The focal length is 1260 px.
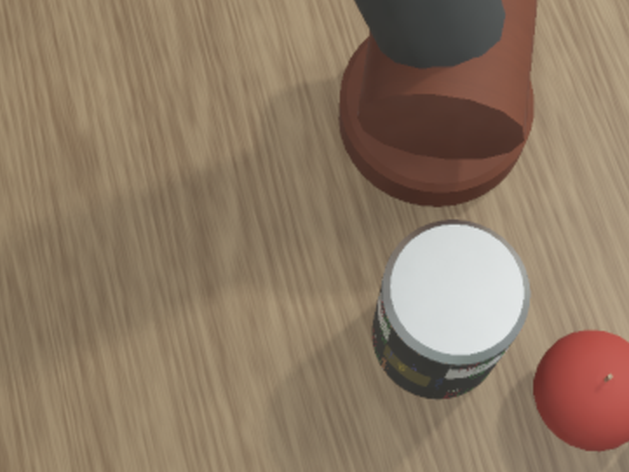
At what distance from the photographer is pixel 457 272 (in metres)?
0.63

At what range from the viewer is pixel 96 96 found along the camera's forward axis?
77.3cm

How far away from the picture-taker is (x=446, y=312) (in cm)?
62.3

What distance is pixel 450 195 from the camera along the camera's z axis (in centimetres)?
73.2

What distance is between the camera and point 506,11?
2.091 feet

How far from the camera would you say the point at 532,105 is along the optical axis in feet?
2.42

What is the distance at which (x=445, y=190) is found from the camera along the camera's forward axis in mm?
724

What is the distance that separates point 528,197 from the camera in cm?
75.7
